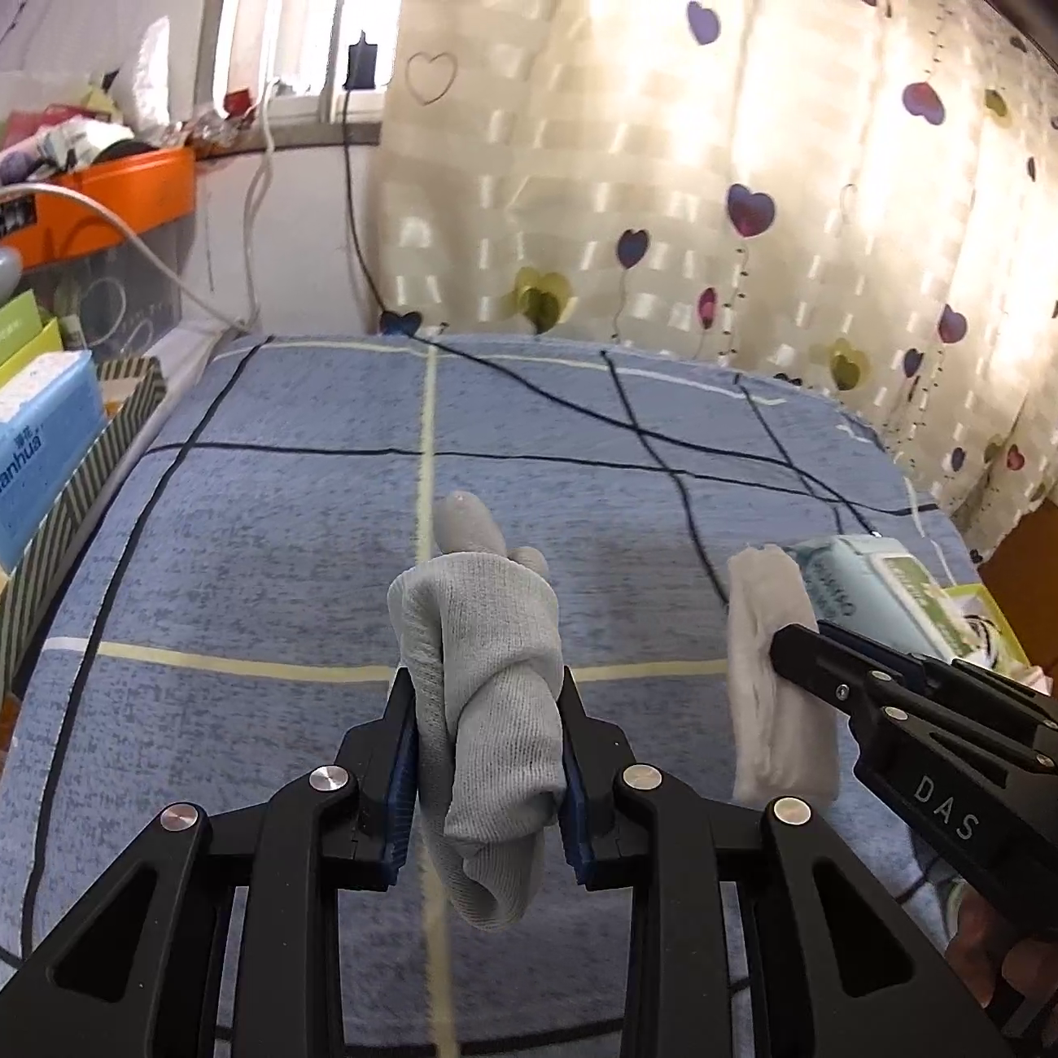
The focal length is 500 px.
> I need the width of the bunched grey sock. Answer in a sentence.
A grasp on the bunched grey sock requires a jaw opening of about 2.8 cm.
> From the bunched grey sock seen at column 483, row 693, how far is the striped tray seen at column 48, row 538? Answer in a sentence.
Measured point to point, the bunched grey sock and the striped tray are 26.9 cm apart.
